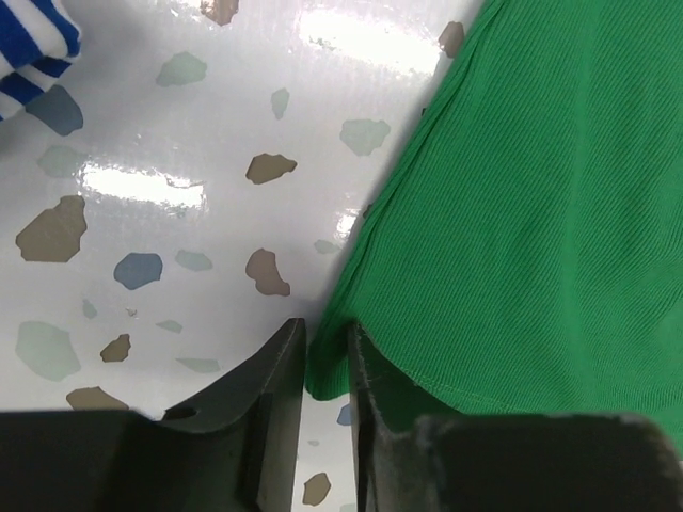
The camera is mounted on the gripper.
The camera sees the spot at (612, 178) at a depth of 0.150 metres.
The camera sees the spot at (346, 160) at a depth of 0.131 metres.
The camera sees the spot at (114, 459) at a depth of 0.032 metres.
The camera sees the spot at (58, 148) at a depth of 0.115 metres.
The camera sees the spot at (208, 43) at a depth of 0.112 metres.
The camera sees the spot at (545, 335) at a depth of 0.169 metres.
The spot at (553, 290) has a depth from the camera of 0.161 metres.
